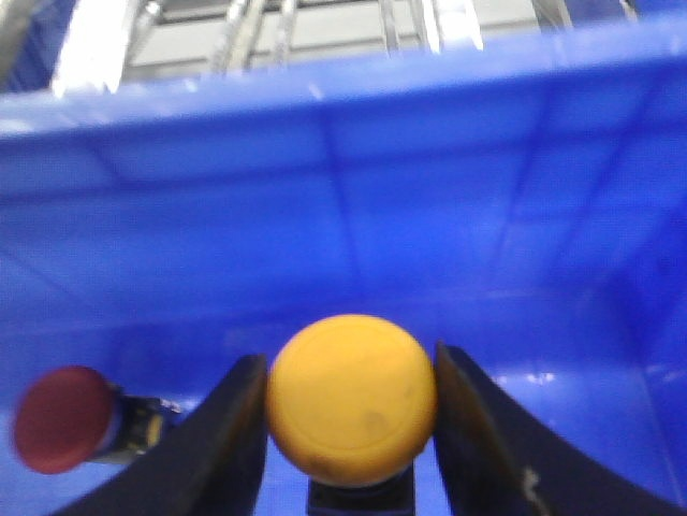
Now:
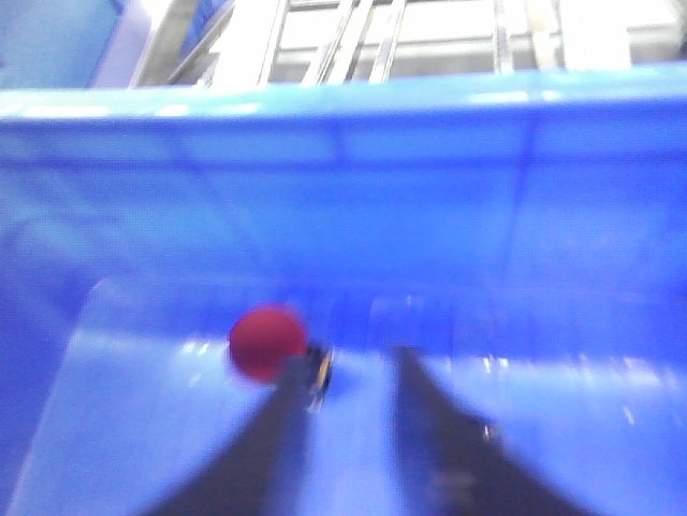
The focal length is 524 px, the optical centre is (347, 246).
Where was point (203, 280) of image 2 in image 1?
[17, 334]
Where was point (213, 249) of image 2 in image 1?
[9, 301]
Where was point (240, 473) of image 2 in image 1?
on the gripper
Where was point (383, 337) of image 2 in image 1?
hidden
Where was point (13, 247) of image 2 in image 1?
out of view
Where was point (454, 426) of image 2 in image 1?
on the gripper
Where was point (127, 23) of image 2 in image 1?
out of view
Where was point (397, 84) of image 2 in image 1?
[162, 82]
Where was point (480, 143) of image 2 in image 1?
[274, 149]
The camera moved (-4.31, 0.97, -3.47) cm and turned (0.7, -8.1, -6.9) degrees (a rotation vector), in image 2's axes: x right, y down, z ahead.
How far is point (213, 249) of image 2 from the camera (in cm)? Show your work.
In image 1: (9, 301)
Lens distortion: small
With the camera's turn undone = (9, 301) rotated by (-0.7, 8.1, 6.9) degrees = (101, 269)
Shift in x = 101 - 213 = -112 px
Pixels from centre = 101 - 347 = -246 px
Depth = (focal length * move right - pixels from centre * move ahead) / shift = (524 * (-4.31) - (-246) * (-3.47)) / (-112) = (-2258.44 - 853.62) / (-112) = -3112.06 / (-112) = 27.8 cm
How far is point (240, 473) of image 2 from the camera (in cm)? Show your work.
In image 1: it moves with the camera, so can't triangulate
Depth: about 7.1 cm
